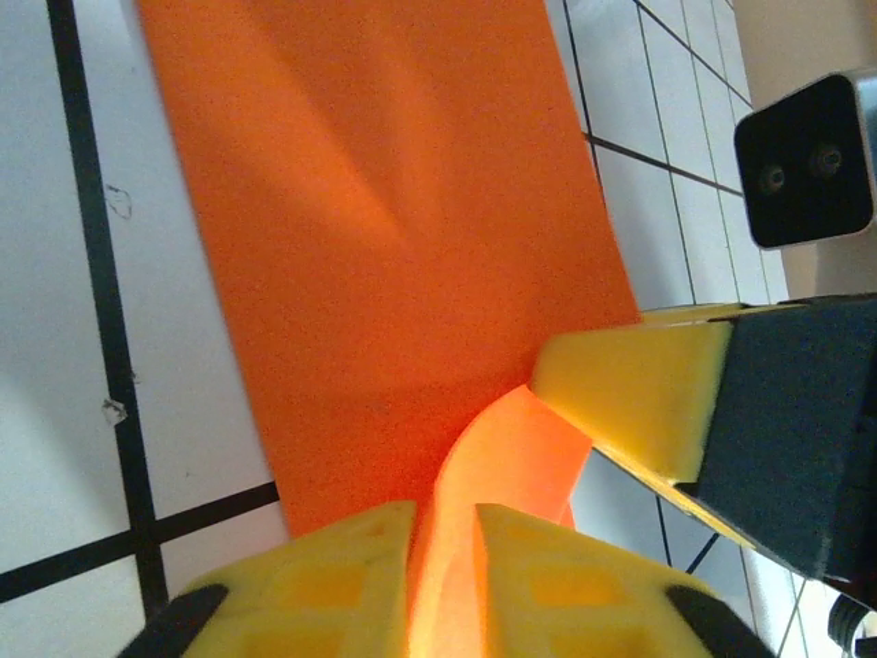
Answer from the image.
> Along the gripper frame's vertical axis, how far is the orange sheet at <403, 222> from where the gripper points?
up by 1.5 inches
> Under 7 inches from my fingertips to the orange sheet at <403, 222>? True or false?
true
